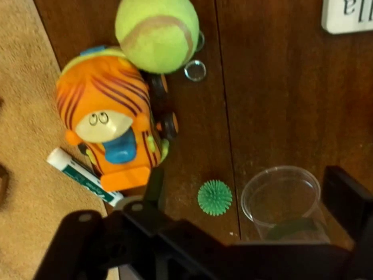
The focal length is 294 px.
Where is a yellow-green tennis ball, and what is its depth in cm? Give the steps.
Location: (157, 33)
Edge pixels: (114, 32), (200, 32)
Span in pixels = 200 − 114 = 86 px
Real span ≈ 6.1 cm
Distance from the camera = focal length × real span / span in pixels = 294 × 6.1 / 86 = 20.9 cm
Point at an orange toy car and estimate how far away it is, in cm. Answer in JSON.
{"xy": [100, 94], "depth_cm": 22.4}
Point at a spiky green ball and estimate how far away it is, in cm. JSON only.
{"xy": [215, 197], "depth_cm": 32.6}
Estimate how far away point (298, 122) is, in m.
0.304
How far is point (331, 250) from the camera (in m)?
0.093
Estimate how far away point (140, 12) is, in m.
0.191
